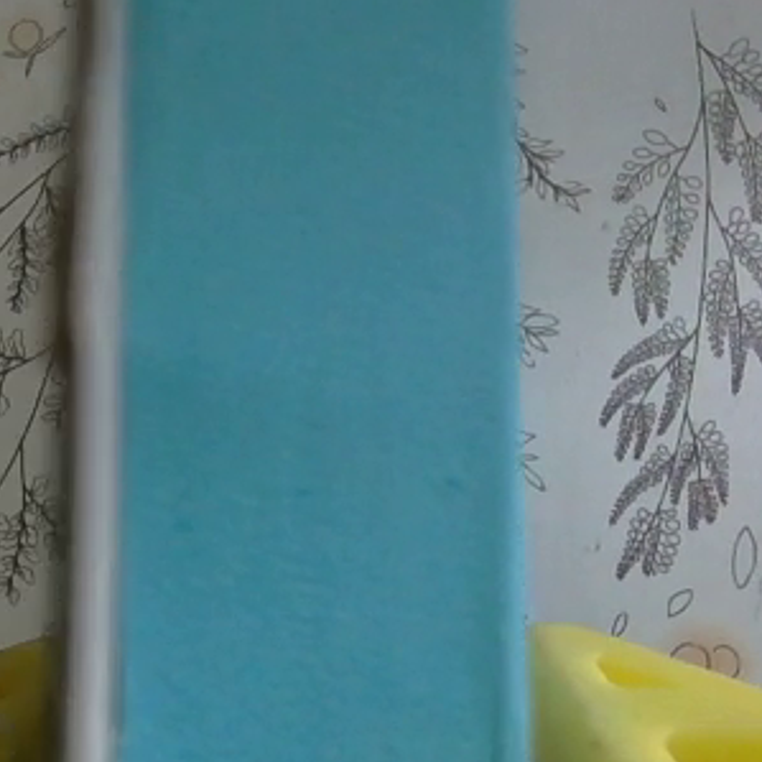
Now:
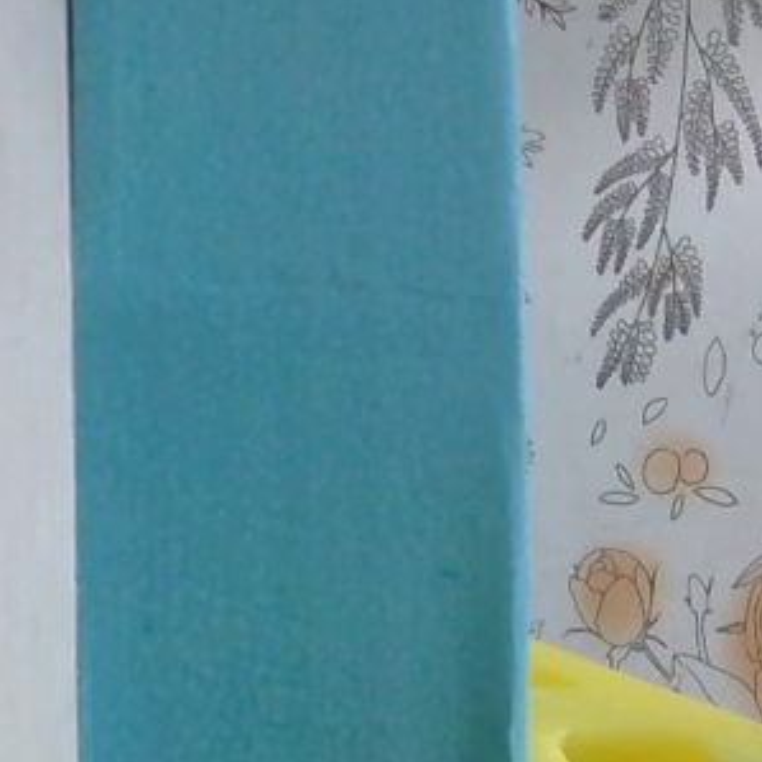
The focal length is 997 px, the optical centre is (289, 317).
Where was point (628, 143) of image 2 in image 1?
[646, 326]
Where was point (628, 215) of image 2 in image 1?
[647, 399]
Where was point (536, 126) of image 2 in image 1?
[550, 310]
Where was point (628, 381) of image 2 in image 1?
[650, 571]
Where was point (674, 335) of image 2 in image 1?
[699, 523]
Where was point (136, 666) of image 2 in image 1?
moved
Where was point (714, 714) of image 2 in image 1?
on the gripper
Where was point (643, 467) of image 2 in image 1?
hidden
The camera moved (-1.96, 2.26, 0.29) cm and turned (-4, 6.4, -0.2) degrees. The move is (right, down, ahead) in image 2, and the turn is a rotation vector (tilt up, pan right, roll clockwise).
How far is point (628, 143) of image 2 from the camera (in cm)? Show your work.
Same point in image 1: (646, 326)
Lens distortion: small
Without the rotation = (646, 326) rotated by (4, -6.4, 0.2) degrees = (525, 258)
Disparity in y = 258 - 143 = 115 px
Pixels from centre = 258 - 317 = -59 px
Depth = (focal length · move down - pixels from centre · move ahead) / disparity = (997 · 2.26 - (-59) · 0.29) / 115 = (2253.22 - (-17.11)) / 115 = 2270.33 / 115 = 19.7 cm
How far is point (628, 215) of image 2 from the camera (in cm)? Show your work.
Same point in image 1: (647, 399)
Lens distortion: small
Without the rotation = (647, 399) rotated by (4, -6.4, 0.2) degrees = (525, 329)
Disparity in y = 329 - 215 = 114 px
Pixels from centre = 329 - 317 = 12 px
Depth = (focal length · move down - pixels from centre · move ahead) / disparity = (997 · 2.26 - 12 · 0.29) / 114 = (2253.22 - 3.48) / 114 = 2249.74 / 114 = 19.7 cm
